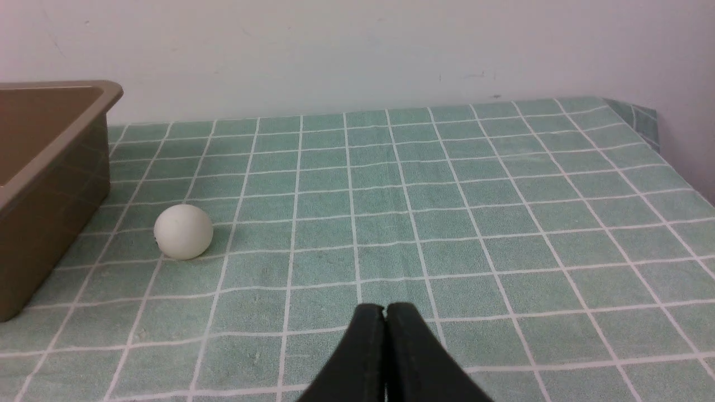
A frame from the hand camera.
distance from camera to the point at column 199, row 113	23 in
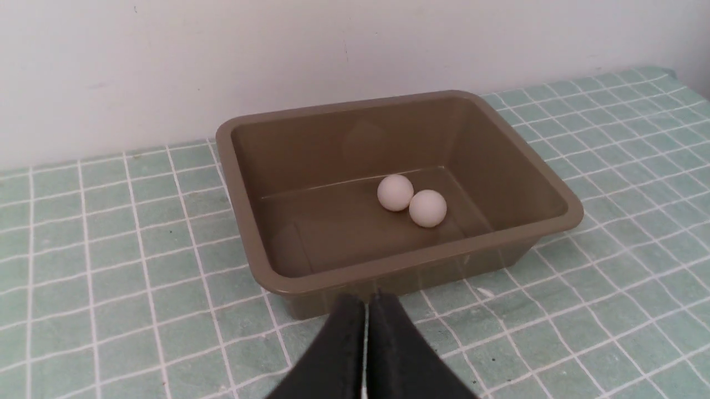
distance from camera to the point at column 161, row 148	23 in
